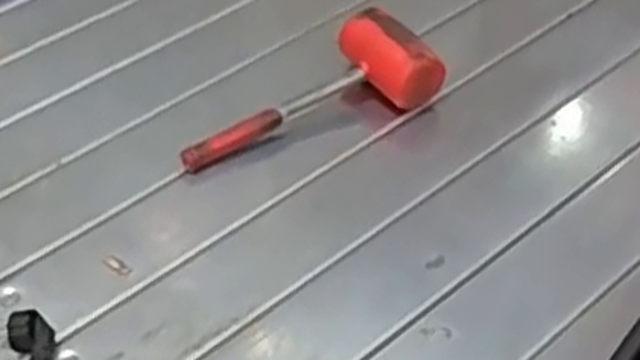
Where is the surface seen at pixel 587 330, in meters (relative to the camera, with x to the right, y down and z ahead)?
(0.238, 0.134, 0.933)

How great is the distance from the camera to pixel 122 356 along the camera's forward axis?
0.965 meters

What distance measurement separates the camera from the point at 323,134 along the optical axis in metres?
1.221

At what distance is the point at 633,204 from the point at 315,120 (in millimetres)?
375

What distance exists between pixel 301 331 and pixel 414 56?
1.234ft

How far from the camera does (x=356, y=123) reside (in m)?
1.240

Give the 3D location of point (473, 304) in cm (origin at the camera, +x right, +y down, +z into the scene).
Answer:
(14.9, 12.0, 101.1)

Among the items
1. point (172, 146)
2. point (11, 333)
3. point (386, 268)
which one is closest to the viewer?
point (11, 333)

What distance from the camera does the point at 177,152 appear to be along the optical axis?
3.812 ft

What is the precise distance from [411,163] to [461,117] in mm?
90

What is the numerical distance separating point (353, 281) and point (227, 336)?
14.1 centimetres

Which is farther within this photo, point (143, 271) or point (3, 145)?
point (3, 145)

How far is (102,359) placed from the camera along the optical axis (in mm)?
959

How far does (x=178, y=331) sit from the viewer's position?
0.981 m

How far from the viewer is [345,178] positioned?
115.9 centimetres

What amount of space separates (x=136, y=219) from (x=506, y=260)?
390mm

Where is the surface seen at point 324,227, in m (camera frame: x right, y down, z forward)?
(0.005, 0.050, 1.102)

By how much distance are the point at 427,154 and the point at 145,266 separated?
1.193 ft

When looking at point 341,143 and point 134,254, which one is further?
point 341,143

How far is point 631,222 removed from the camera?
45.88 inches

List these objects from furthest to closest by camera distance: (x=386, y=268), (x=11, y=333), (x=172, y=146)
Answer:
(x=172, y=146)
(x=386, y=268)
(x=11, y=333)

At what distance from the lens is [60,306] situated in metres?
1.022

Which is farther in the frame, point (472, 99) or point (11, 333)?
point (472, 99)
